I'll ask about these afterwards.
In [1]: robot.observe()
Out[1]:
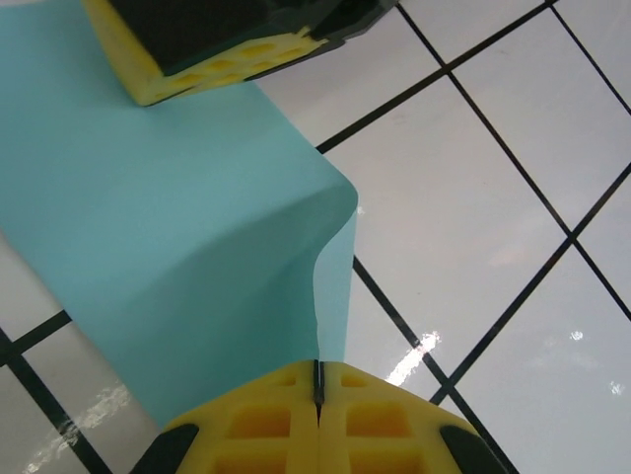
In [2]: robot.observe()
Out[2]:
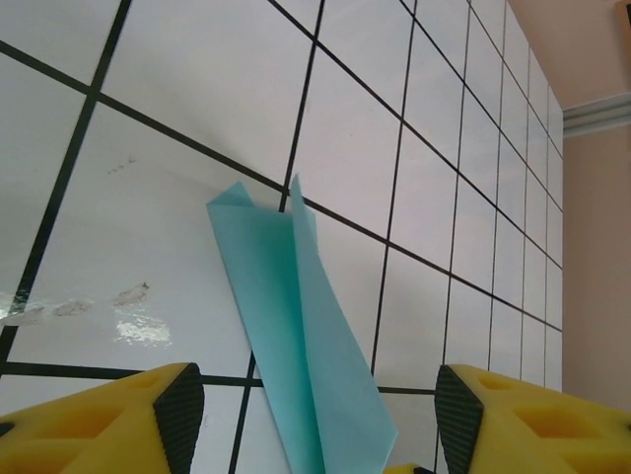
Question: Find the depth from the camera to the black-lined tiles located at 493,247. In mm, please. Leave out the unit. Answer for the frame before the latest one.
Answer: 168

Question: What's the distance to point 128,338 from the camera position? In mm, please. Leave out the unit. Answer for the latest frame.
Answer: 150

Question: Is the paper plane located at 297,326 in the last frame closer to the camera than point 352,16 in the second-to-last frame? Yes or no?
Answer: No.

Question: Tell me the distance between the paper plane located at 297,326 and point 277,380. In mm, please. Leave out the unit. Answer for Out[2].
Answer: 30

